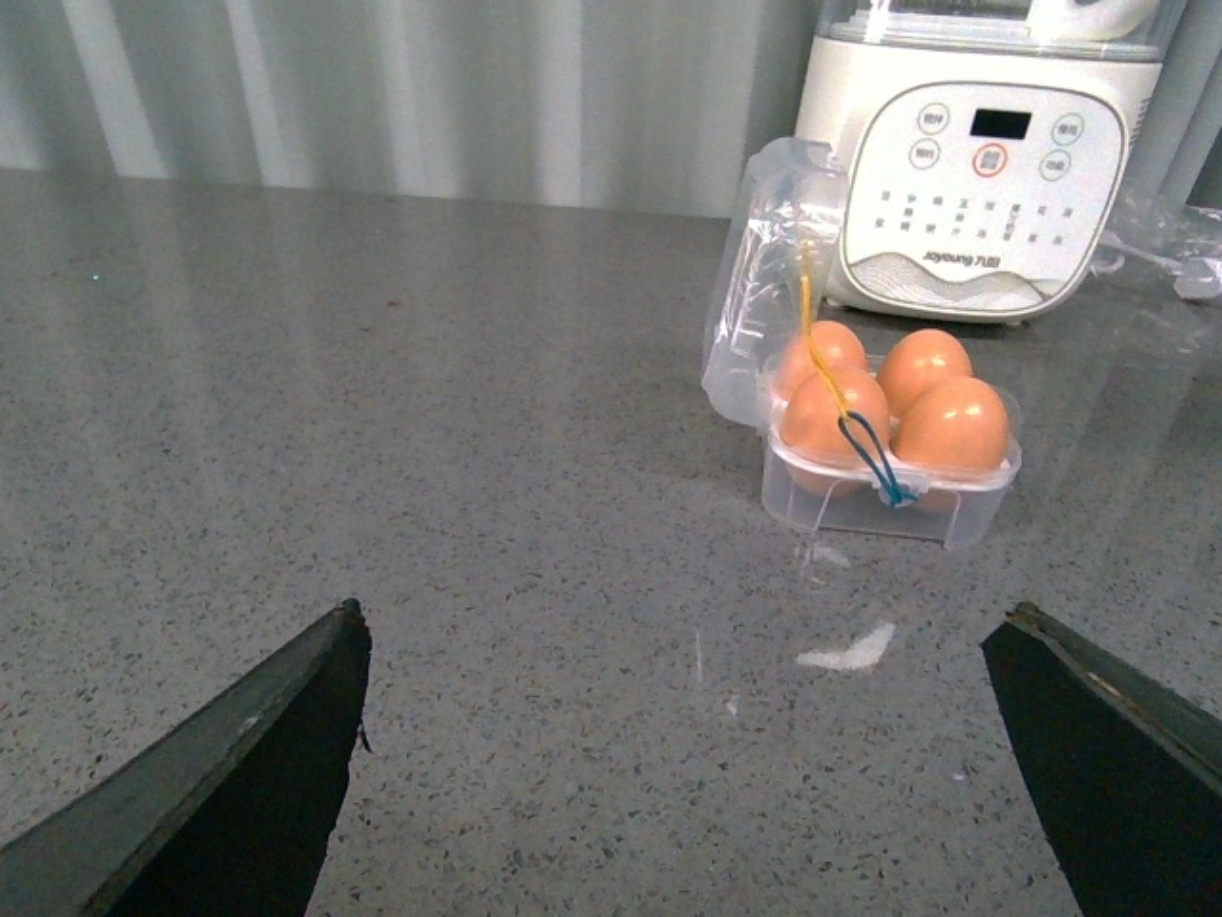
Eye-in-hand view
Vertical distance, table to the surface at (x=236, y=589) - 0.0 centimeters.
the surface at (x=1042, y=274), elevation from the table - 5.1 centimeters.
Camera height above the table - 19.0 centimeters.
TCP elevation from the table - 11.8 centimeters.
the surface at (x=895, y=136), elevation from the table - 12.4 centimeters.
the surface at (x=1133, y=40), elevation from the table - 17.8 centimeters.
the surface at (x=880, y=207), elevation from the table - 8.3 centimeters.
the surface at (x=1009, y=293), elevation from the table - 3.7 centimeters.
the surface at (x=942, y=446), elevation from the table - 4.4 centimeters.
